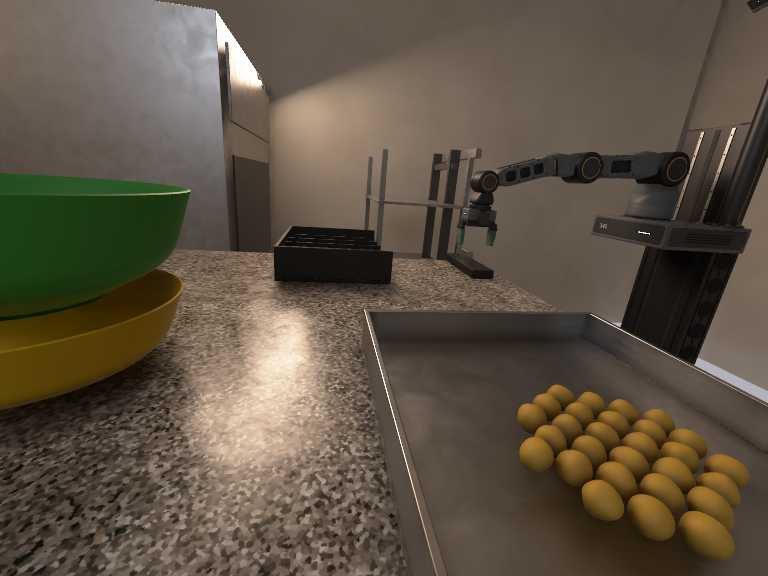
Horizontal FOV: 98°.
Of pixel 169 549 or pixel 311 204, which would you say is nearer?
pixel 169 549

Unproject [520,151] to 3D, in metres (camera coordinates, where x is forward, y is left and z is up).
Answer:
(2.414, -0.981, 0.981)

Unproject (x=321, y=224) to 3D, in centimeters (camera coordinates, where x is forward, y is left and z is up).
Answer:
(235.5, 43.8, 44.5)

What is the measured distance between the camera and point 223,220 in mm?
1336

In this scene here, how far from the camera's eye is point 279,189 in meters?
2.243

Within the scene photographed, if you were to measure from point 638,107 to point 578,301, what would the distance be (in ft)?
4.952

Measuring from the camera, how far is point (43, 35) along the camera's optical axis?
42.60 inches

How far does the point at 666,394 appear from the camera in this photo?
461 millimetres

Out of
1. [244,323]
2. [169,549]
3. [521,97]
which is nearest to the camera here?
[169,549]

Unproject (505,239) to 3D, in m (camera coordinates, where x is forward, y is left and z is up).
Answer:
(2.606, -0.943, 0.376)

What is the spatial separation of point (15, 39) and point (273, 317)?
1.360 m

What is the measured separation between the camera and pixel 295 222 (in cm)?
232.4

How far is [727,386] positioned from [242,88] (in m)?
1.729

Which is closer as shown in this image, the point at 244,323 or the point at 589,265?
the point at 244,323

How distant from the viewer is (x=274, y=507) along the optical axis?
27.6 cm

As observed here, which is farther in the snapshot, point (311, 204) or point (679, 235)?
point (311, 204)

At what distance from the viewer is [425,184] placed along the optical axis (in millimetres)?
2382

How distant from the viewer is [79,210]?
0.286 meters

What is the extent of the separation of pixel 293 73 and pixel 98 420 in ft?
7.376

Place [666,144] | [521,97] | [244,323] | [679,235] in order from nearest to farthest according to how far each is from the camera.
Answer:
[244,323] → [679,235] → [521,97] → [666,144]

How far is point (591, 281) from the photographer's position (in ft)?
9.338

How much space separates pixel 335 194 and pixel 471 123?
1.052 meters

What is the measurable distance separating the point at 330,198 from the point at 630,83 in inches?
89.80
